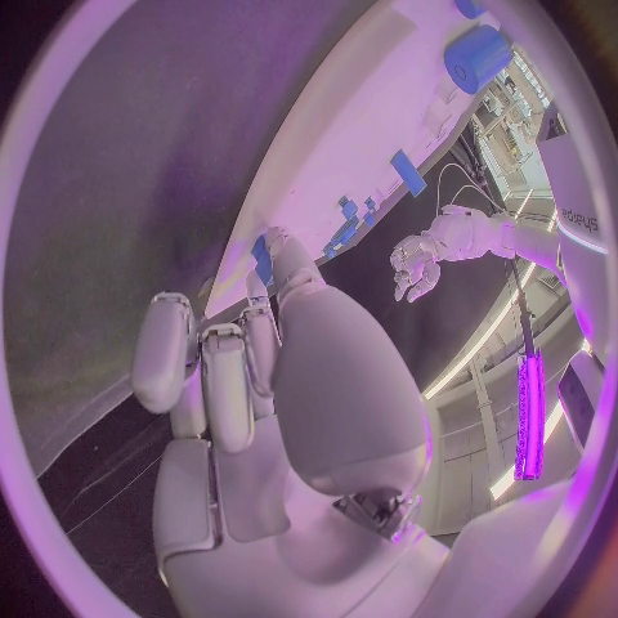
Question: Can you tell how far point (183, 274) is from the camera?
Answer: ~8.9 centimetres

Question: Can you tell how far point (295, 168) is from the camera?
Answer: ~6.6 centimetres

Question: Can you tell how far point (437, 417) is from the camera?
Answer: ~202.4 centimetres

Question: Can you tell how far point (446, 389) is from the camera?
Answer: ~207.8 centimetres

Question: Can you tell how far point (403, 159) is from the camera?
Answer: ~11.9 centimetres

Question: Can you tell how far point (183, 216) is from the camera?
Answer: ~5.9 centimetres

